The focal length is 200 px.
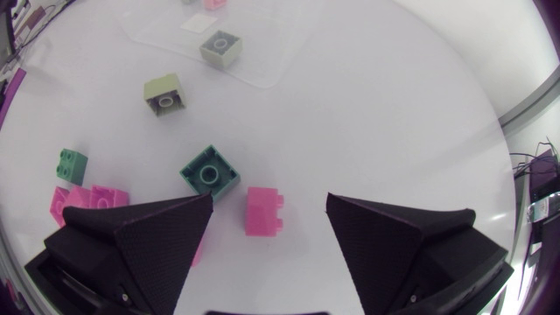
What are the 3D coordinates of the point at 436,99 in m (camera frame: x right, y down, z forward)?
(0.257, -0.076, 0.227)

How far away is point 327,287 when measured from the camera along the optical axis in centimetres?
12.9

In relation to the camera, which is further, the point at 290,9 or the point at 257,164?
the point at 290,9

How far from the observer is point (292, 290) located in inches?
4.97

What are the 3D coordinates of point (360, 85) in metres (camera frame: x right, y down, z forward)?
(0.102, -0.072, 0.206)

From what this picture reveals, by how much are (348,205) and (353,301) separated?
0.123 metres

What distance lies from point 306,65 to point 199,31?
14.2cm

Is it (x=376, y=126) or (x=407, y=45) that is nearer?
(x=376, y=126)

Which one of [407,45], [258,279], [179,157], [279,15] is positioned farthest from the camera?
[407,45]

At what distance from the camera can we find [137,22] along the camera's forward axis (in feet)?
0.711

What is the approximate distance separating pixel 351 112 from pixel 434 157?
130 mm

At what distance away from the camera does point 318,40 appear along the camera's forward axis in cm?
22.6

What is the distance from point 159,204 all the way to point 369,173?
169mm

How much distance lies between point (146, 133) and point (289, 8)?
0.858 ft

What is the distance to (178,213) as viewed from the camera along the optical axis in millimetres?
64

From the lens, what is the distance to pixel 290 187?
0.156 m

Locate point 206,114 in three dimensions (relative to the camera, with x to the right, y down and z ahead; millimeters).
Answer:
(-59, -30, 171)

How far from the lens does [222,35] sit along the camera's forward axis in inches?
6.99

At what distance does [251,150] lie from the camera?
16.4cm

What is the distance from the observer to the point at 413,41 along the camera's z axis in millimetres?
282

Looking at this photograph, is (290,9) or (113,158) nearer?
(113,158)

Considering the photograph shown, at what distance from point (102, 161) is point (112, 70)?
0.410 feet

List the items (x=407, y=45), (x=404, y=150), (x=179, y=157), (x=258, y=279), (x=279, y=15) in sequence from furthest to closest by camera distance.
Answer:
1. (x=407, y=45)
2. (x=279, y=15)
3. (x=404, y=150)
4. (x=179, y=157)
5. (x=258, y=279)
